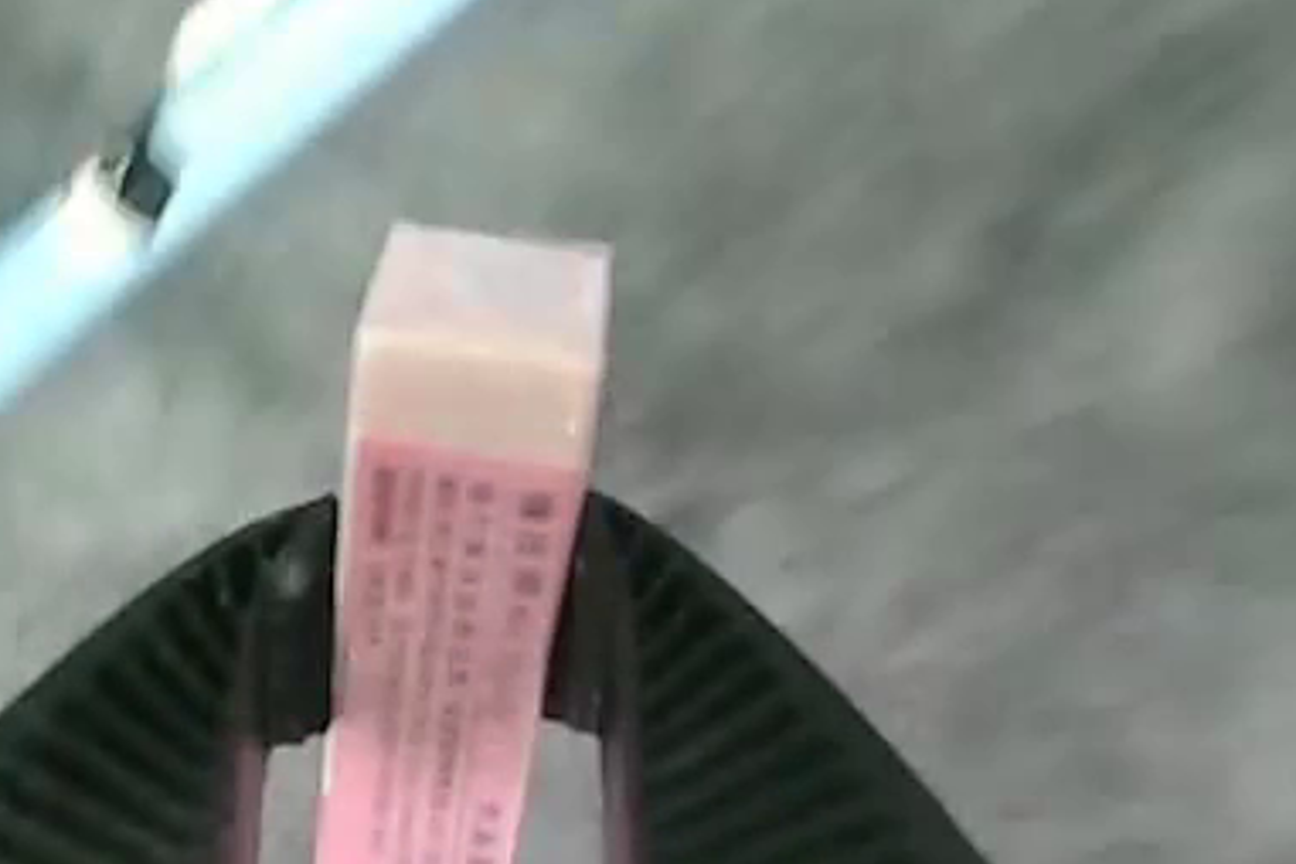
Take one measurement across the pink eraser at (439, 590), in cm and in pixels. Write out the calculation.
Actual size ≈ 1.7 cm
Endpoints: (336, 578), (559, 604)
Size in pixels = √((559 - 336)² + (604 - 578)²) = 225 px
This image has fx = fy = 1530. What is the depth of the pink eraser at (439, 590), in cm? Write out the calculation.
Distance from the camera = focal length × actual size / size in pixels = 1530 × 1.7 / 225 = 11.6 cm
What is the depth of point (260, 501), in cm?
16.0
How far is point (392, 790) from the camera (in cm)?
12.9
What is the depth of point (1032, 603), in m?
0.16
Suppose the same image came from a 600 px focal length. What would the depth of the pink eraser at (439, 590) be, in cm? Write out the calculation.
Distance from the camera = focal length × actual size / size in pixels = 600 × 1.7 / 225 = 4.5 cm
